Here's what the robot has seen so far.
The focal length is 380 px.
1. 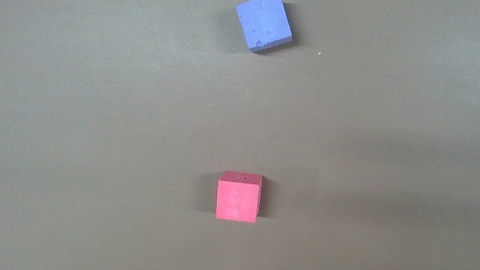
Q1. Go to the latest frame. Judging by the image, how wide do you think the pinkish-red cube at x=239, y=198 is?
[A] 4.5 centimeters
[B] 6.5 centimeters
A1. B

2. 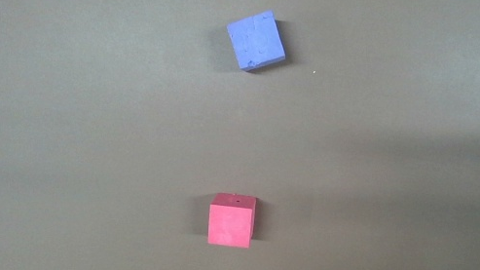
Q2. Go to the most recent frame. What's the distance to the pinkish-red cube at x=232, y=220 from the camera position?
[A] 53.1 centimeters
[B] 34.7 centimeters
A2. A

